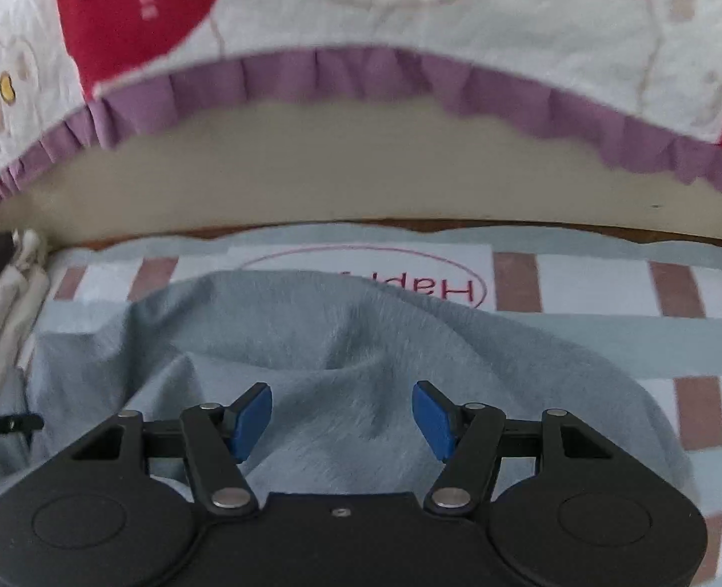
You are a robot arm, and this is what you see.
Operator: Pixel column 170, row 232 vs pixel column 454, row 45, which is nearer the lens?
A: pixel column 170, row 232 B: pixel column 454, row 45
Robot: B
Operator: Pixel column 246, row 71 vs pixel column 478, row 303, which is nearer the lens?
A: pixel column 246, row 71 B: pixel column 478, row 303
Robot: A
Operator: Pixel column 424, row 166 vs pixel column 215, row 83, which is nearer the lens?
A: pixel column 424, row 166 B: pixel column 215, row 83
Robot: B
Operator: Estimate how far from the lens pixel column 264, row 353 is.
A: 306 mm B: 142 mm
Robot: A
